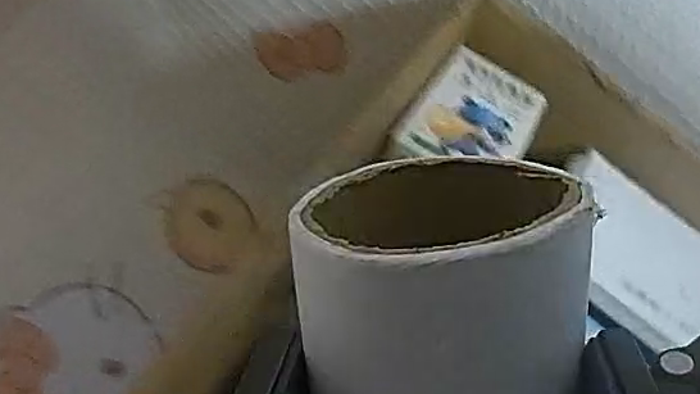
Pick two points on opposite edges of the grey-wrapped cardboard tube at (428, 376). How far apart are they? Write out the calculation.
Real span: about 4.0 cm
Endpoints: (310, 366), (575, 390)
Span in pixels = sqrt((575 - 310)^2 + (390 - 366)^2) = 266 px
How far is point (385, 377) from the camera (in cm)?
10.5
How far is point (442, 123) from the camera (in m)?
0.327
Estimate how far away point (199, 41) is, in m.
0.429
